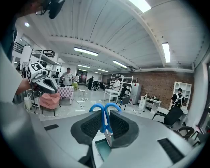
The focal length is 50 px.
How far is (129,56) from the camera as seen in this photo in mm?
2987

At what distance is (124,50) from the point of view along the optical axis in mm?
2500

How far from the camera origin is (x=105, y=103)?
323.1cm

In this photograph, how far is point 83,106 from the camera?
2.35 metres

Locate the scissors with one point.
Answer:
[103, 122]

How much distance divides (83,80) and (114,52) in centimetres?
543.6

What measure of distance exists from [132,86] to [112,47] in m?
3.31

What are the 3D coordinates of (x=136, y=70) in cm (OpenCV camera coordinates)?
(285.5, -126.0, 414.5)

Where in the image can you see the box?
[104,150]

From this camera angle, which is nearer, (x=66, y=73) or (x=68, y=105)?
(x=68, y=105)

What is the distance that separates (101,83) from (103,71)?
5.625ft

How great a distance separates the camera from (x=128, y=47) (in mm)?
2123

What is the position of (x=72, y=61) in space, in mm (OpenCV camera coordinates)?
(-4100, -2876, 5488)

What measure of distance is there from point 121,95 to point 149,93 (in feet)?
7.66

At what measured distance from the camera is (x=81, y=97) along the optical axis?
3.42m

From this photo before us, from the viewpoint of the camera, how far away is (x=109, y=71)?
7154 millimetres

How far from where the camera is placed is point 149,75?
3.27 m

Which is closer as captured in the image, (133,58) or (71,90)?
(71,90)

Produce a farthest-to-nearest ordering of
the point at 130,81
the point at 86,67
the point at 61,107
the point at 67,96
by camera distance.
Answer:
the point at 86,67 > the point at 130,81 > the point at 67,96 > the point at 61,107
